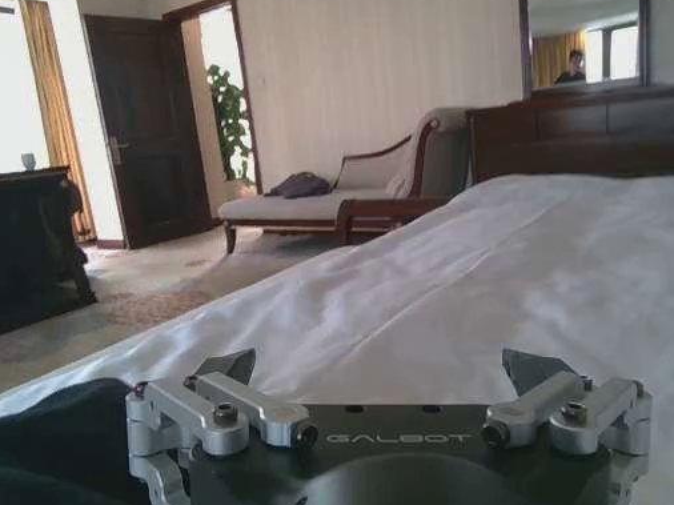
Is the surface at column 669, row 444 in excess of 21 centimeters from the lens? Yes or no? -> yes
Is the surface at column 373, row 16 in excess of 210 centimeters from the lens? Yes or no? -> yes
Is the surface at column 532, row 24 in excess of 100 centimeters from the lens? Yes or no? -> yes
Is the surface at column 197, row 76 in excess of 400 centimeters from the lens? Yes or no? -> yes
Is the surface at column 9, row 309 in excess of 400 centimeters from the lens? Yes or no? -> no
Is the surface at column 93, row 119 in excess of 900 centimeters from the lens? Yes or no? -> no
